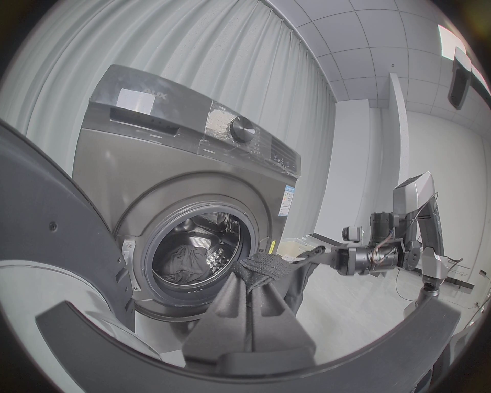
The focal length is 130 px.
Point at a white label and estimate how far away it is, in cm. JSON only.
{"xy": [289, 190], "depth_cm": 47.2}
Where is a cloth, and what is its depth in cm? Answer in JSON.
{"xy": [186, 266], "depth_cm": 44.1}
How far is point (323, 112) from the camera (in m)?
1.771
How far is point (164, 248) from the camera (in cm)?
51.3
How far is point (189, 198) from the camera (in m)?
0.265
